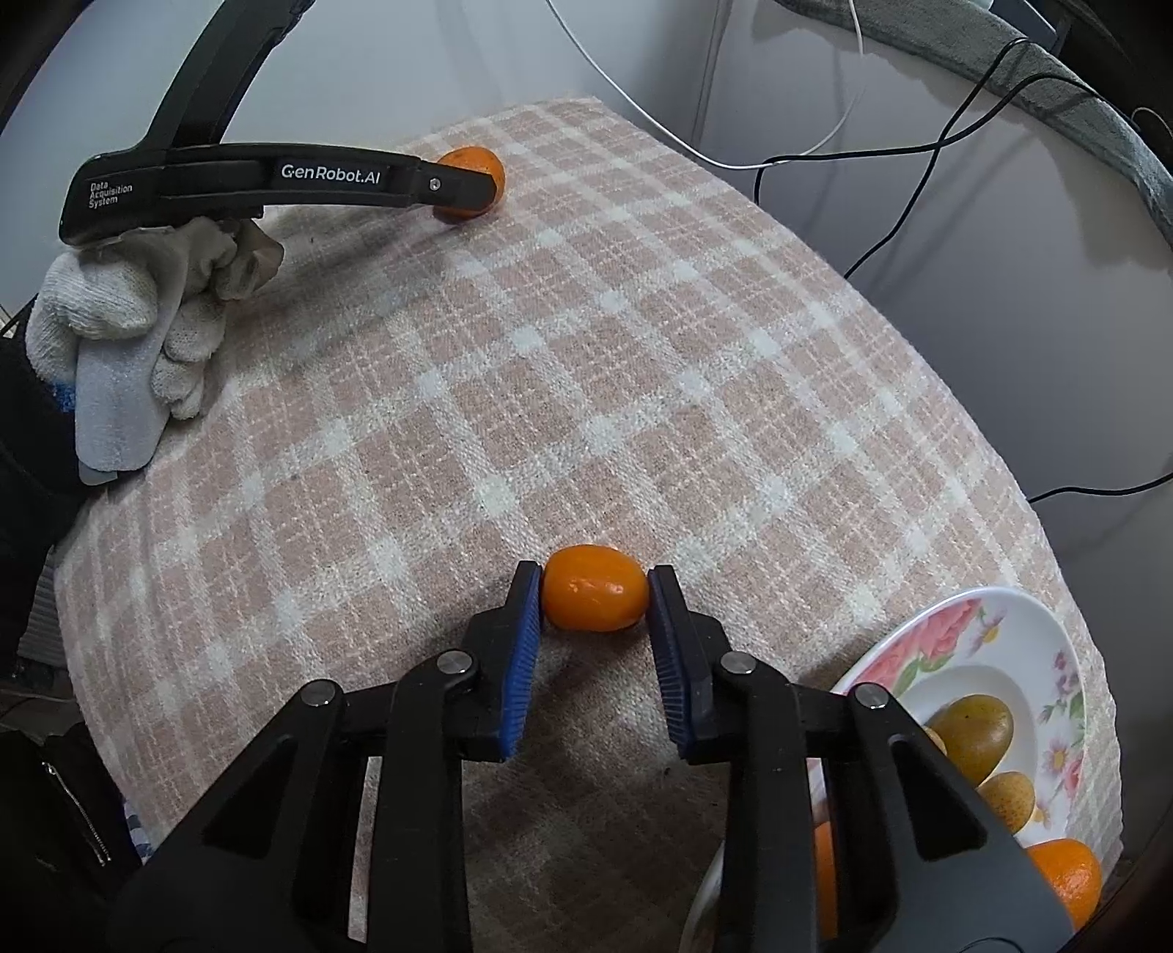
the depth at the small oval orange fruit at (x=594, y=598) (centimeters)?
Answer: Estimated at 10.8 centimeters.
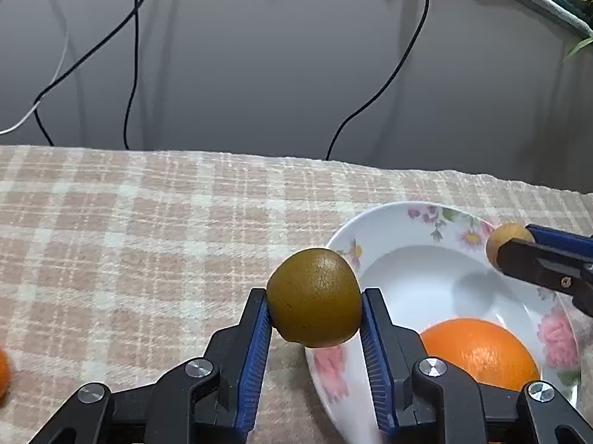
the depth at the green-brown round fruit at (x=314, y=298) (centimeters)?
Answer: Estimated at 10.5 centimeters.
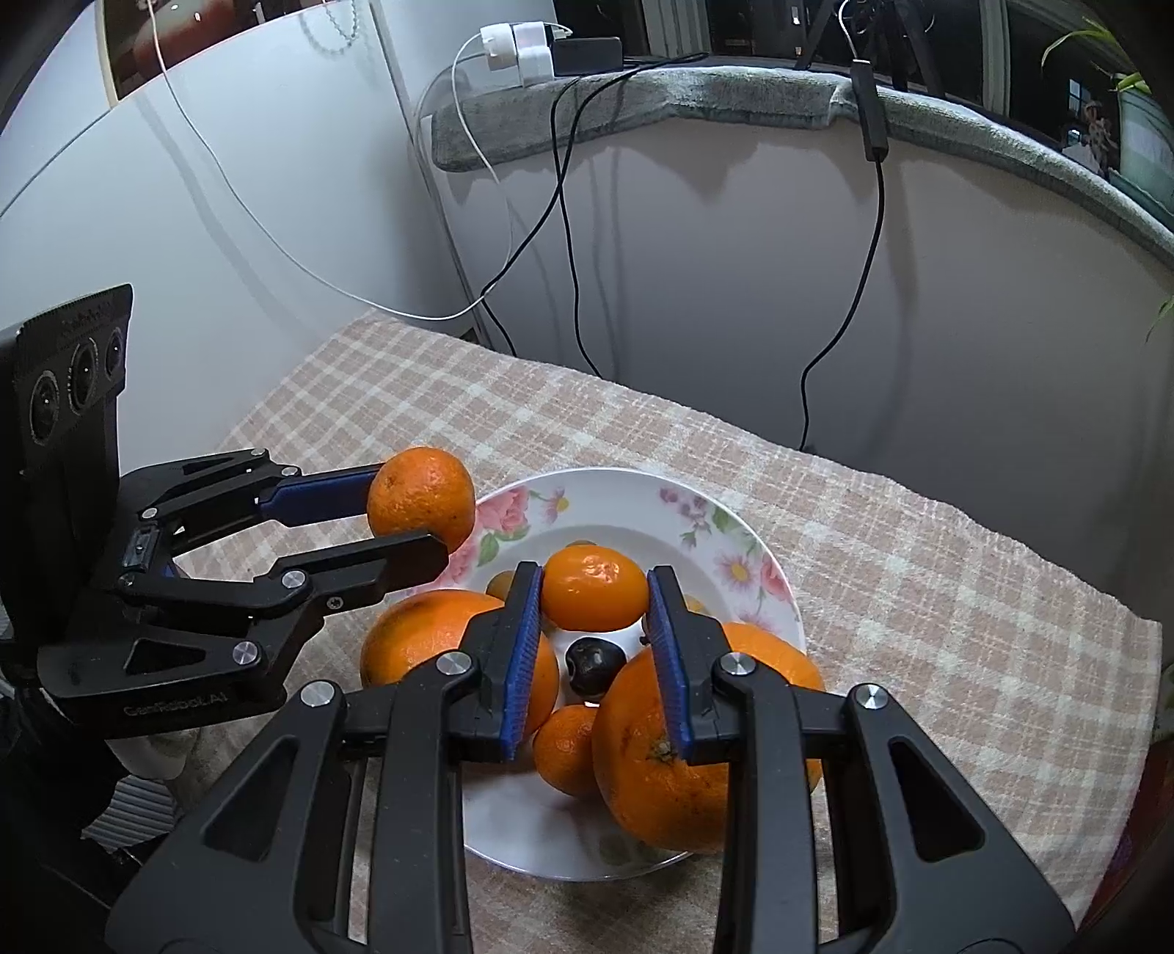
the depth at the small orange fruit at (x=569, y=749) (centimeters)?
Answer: Estimated at 13.4 centimeters.
